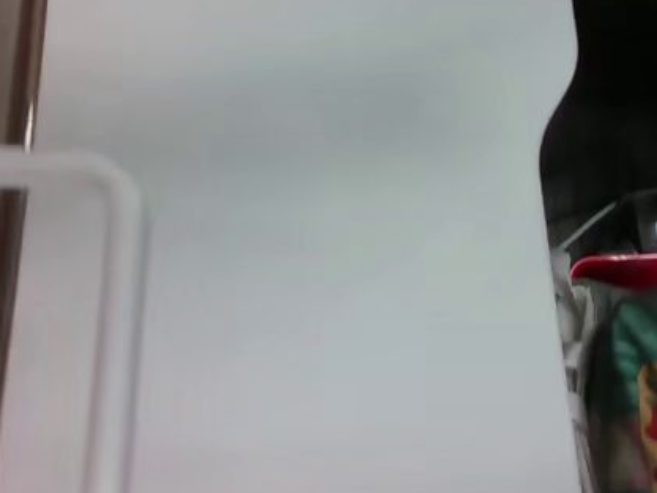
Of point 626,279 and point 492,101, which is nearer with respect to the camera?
point 492,101

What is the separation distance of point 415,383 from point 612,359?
419 millimetres

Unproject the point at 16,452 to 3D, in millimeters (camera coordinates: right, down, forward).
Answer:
(-116, 77, 366)

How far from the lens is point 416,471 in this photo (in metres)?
0.379

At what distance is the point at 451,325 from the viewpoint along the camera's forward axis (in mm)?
396

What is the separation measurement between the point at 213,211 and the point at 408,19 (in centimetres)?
12.6

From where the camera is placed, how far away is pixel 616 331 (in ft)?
2.498

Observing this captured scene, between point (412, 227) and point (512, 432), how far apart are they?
9.2 centimetres

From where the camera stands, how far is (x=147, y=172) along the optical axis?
401 millimetres

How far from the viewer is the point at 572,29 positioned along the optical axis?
1.448 ft

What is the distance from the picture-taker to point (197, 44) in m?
0.419

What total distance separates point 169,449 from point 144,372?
3.1cm

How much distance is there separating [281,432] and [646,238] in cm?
85.3

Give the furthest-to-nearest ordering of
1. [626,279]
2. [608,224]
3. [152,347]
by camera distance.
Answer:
[608,224]
[626,279]
[152,347]

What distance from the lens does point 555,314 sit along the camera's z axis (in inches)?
15.87

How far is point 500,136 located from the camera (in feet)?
1.384

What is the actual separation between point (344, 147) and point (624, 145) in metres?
0.924

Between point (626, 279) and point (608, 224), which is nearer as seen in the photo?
point (626, 279)

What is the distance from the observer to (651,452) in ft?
2.420

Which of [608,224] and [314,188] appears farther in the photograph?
[608,224]

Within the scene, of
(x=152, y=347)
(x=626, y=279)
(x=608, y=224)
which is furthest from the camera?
(x=608, y=224)

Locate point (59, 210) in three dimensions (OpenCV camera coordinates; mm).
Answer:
(-110, -15, 393)

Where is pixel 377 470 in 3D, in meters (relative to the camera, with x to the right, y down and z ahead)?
(0.019, 0.086, 0.378)
